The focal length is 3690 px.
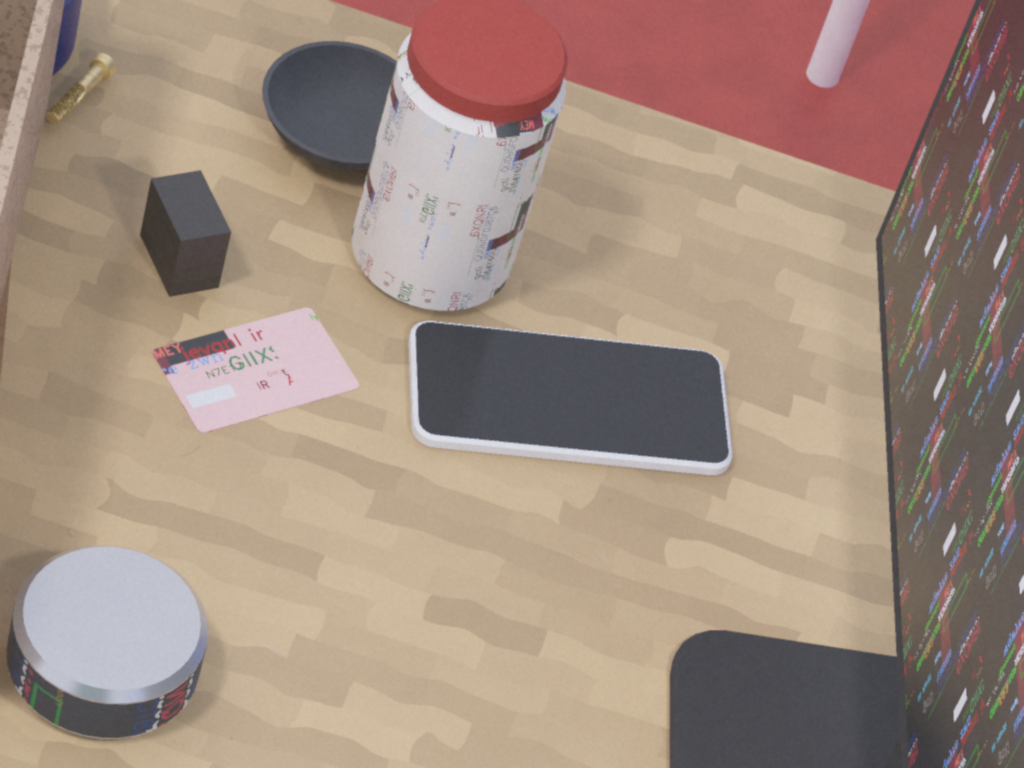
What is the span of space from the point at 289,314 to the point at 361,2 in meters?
1.299

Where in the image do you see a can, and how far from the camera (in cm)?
(106, 642), 158.6 cm

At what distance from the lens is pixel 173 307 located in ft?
5.793

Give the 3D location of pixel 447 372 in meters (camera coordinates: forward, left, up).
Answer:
(1.764, 0.031, 0.005)

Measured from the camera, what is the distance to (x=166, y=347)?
1.747 meters

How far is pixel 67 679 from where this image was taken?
61.81 inches

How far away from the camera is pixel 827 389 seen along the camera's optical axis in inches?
71.69

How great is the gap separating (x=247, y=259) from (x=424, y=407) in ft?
0.405

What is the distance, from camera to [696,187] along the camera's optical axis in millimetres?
1894

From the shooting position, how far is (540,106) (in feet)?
5.597

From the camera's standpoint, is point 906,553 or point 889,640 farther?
point 889,640

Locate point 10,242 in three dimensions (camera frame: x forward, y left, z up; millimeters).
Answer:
(1714, 233, 66)

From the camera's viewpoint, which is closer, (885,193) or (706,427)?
(706,427)

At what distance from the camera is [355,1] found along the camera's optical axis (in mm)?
3045

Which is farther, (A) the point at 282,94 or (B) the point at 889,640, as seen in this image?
(A) the point at 282,94

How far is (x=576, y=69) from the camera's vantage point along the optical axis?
3.047m

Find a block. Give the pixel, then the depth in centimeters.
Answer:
[185,233], 174.3 centimeters

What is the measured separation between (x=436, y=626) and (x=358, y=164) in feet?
0.876

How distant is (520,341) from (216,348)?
14.9 cm
